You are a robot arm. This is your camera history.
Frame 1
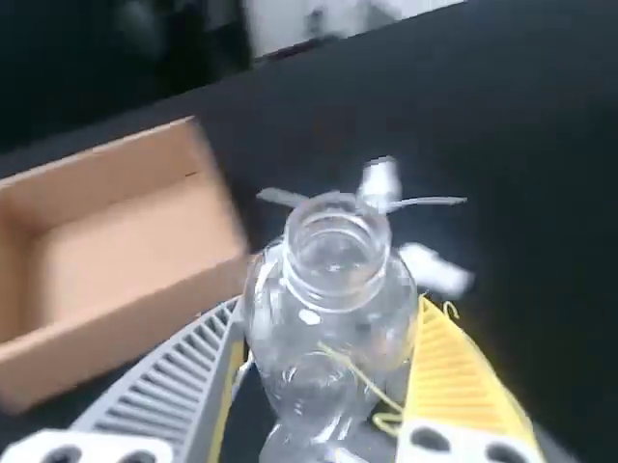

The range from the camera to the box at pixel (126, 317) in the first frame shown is 24.3 centimeters.
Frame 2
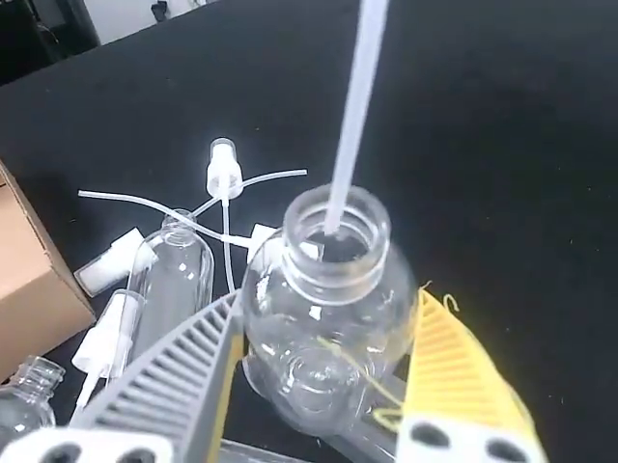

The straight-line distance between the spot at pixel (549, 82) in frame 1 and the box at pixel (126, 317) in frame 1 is 41.8 centimeters.
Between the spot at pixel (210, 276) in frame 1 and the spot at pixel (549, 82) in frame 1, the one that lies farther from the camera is the spot at pixel (549, 82) in frame 1.
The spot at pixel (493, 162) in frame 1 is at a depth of 35.8 centimeters.
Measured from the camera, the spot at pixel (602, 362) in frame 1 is 24.3 centimeters away.
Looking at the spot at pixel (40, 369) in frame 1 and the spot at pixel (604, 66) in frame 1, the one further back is the spot at pixel (604, 66) in frame 1.
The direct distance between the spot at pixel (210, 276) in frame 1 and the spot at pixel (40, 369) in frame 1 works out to 10.8 centimeters.
